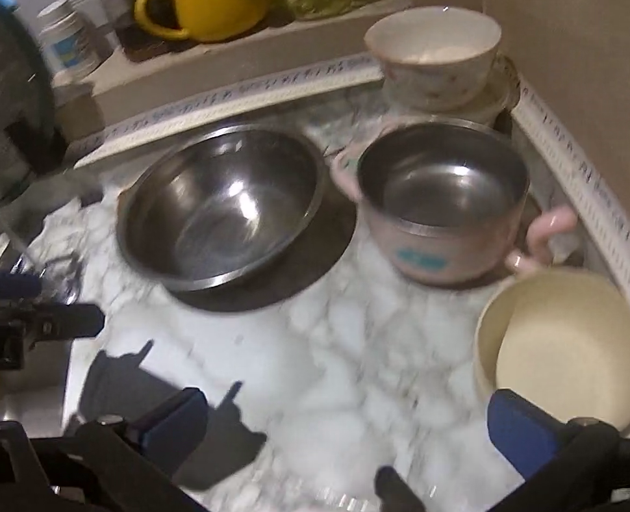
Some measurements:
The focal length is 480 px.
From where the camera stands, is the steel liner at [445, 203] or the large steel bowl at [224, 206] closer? The steel liner
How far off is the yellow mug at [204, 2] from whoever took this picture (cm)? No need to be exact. Roughly 40 cm
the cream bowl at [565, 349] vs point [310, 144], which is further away Point [310, 144]
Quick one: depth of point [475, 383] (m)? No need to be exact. Roughly 0.30 m
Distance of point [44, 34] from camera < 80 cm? Yes
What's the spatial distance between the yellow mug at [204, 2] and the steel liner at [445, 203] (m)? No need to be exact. Roughly 0.28 m
